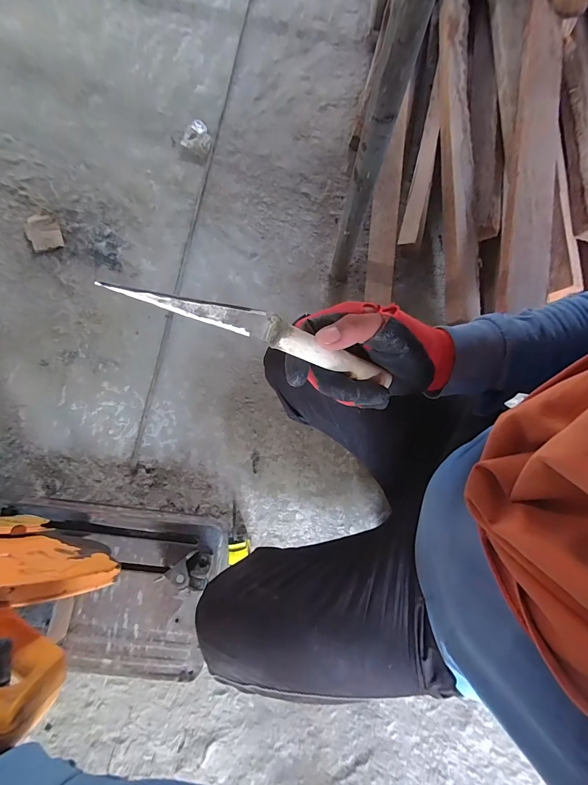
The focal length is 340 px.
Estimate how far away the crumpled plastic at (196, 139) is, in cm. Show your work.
Edges: (202, 121), (192, 150)
True size across the view ~ 9.1 cm
Size in pixels = sqrt((202 - 192)**2 + (150 - 121)**2) = 31 px
Depth = focal length * true size / size in pixels = 340 * 9.1 / 31 = 99.8 cm
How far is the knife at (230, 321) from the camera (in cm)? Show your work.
Edges: (100, 282), (389, 386)
True size across the view ~ 22.8 cm
Size in pixels = sqrt((389 - 100)**2 + (386 - 282)**2) = 307 px
Depth = focal length * true size / size in pixels = 340 * 22.8 / 307 = 25.3 cm
